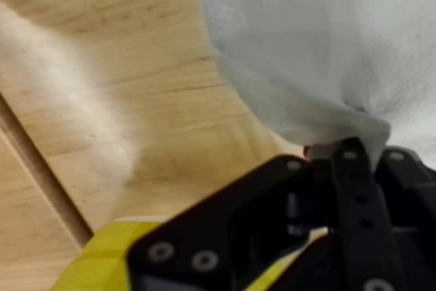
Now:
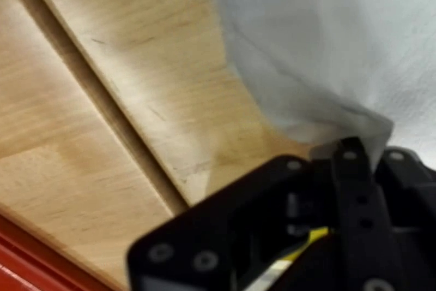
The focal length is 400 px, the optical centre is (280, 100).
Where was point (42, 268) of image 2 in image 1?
out of view
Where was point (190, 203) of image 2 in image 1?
[94, 225]
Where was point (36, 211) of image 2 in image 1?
out of view
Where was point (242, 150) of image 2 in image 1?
[146, 171]
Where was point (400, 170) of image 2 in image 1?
on the gripper
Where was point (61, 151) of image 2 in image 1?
out of view
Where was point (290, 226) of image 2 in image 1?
on the gripper
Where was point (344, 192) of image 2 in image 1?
on the gripper
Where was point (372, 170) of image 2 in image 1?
on the gripper
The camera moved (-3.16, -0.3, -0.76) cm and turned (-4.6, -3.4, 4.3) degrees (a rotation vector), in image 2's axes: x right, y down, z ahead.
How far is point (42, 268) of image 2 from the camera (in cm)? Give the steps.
Match in image 1: out of view, so can't triangulate
Estimated depth ≈ 27.1 cm
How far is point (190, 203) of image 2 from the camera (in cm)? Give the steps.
Match in image 1: (94, 225)
Lens distortion: small
Without the rotation = (94, 225) rotated by (4.6, 3.4, -4.3) degrees = (134, 200)
Disparity in x = 134 - 190 = -56 px
Pixels from centre = 134 - 280 = -146 px
Depth = (focal length * move right - pixels from centre * move ahead) / disparity = (400 * (-3.16) - (-146) * (-0.76)) / (-56) = (-1264 - 110.96) / (-56) = -1374.96 / (-56) = 24.6 cm
